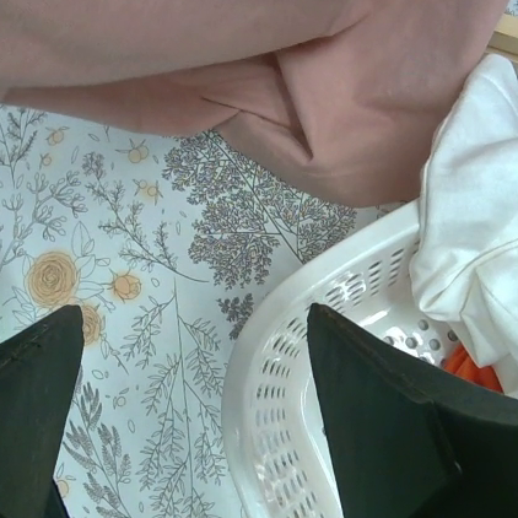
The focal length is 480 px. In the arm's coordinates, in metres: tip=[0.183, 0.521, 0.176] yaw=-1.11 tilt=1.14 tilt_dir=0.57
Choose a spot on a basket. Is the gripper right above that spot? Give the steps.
Basket: at (274, 433)
Going straight down, the gripper lands at: (233, 335)
Error right in the image ~ 0.011 m
Error up in the image ~ -0.046 m
Image right, in the arm's axes = (cos(yaw), sin(yaw)) = (cos(-1.11), sin(-1.11)) = (0.445, -0.896)
Image up, in the arm's axes = (-sin(yaw), cos(yaw)) = (0.896, 0.445)
Move = error right * image right + error up * image up = 0.011 * (0.445, -0.896) + (-0.046) * (0.896, 0.445) = (-0.036, -0.030) m
Target = tip + move = (0.183, 0.521) + (-0.036, -0.030) = (0.147, 0.491) m
Distance to move = sqrt((-0.036)**2 + (-0.030)**2) = 0.047 m
Lined up (within 0.02 m)? 0.047 >= 0.02, so no
